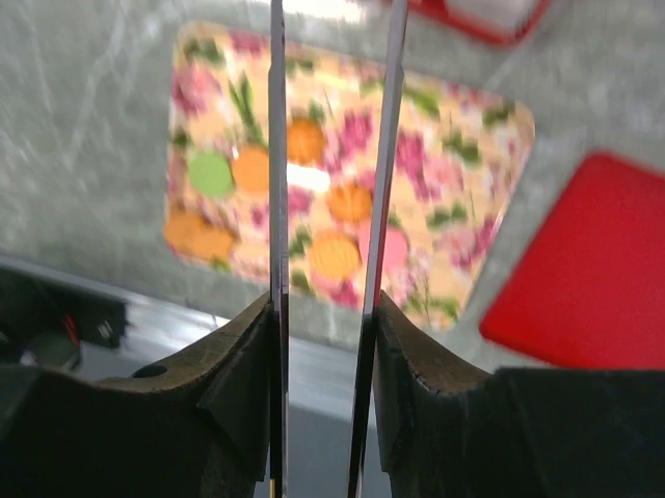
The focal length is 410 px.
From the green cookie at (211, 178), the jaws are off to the right as seen in the photo.
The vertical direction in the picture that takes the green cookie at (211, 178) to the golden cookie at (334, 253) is down.
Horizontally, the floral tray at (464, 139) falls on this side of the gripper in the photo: right
